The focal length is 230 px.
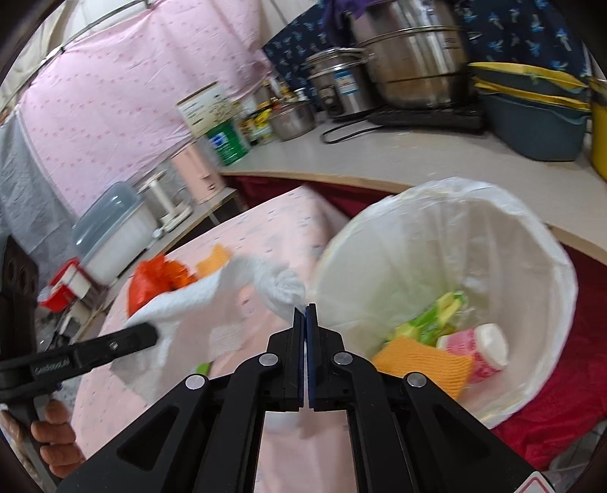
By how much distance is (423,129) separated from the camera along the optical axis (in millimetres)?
401

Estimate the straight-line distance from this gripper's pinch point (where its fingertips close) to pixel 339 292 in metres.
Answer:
0.131

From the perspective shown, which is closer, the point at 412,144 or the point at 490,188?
the point at 490,188

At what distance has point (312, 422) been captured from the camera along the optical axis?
0.150 meters

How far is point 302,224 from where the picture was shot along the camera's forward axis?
1.203 ft

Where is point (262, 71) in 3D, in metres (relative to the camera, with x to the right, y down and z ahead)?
(-0.238, -1.029, 1.011)

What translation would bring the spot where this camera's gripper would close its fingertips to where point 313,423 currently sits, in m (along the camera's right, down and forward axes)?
(0.006, 0.095, 0.021)

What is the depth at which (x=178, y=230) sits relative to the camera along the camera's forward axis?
2.571 ft

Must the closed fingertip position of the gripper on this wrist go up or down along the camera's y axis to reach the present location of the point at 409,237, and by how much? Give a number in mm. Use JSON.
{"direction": "up", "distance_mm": 59}

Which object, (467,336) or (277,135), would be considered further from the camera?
(277,135)

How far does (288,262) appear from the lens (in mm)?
310

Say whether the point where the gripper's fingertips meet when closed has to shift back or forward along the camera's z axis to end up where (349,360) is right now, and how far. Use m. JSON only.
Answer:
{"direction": "back", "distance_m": 0.055}

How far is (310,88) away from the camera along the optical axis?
39.29 inches

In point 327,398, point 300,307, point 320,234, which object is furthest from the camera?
point 320,234

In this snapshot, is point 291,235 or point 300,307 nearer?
point 300,307

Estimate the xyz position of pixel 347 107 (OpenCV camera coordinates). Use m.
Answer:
(0.131, -0.451, 0.612)

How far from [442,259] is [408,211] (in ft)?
0.308

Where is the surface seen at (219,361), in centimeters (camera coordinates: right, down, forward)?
(-9.7, 12.1, 23.3)

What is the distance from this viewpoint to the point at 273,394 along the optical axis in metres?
0.065

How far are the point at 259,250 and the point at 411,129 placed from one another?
1.349ft

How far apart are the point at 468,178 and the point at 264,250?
313 mm

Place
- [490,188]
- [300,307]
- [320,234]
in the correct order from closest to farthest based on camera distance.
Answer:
[300,307] → [490,188] → [320,234]

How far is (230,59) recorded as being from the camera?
841mm

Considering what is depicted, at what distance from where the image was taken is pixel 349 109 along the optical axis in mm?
616

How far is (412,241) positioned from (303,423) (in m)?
0.250

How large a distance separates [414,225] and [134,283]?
38.3 centimetres

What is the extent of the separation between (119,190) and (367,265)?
97.9 cm
